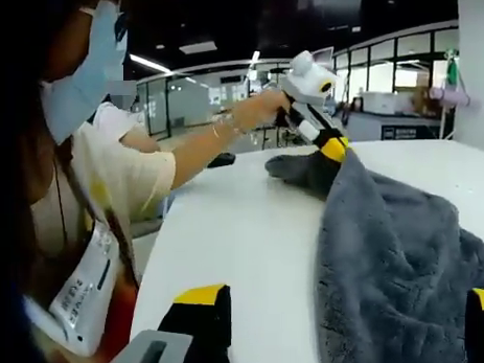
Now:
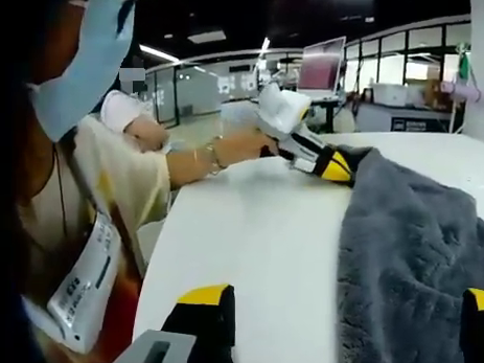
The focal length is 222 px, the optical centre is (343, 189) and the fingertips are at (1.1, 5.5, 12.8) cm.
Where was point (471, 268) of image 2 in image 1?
[458, 285]
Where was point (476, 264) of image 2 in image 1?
[462, 280]
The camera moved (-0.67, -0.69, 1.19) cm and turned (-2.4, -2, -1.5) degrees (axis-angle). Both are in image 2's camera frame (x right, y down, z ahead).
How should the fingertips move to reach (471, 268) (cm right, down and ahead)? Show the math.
Same point in image 1: (458, 285)
Lens distortion: too large to triangulate
Estimated depth ≈ 19.5 cm
Right of the camera ≈ 13.6 cm
Down from the camera ≈ 8.3 cm
From the fingertips = (right, down, depth) − fingertips = (13.6, 8.3, 19.5) − (1.1, 5.5, 12.8) = (12.5, 2.8, 6.7) cm
Would the fingertips close on that exact spot? no
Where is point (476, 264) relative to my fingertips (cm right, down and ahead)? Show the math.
Same point in image 1: (462, 280)
Lens distortion: too large to triangulate
Estimated depth ≈ 19.9 cm
Right of the camera ≈ 14.4 cm
Down from the camera ≈ 8.1 cm
From the fingertips = (right, down, depth) − fingertips = (14.4, 8.1, 19.9) − (1.1, 5.5, 12.8) = (13.3, 2.6, 7.1) cm
Would the fingertips close on that exact spot? no
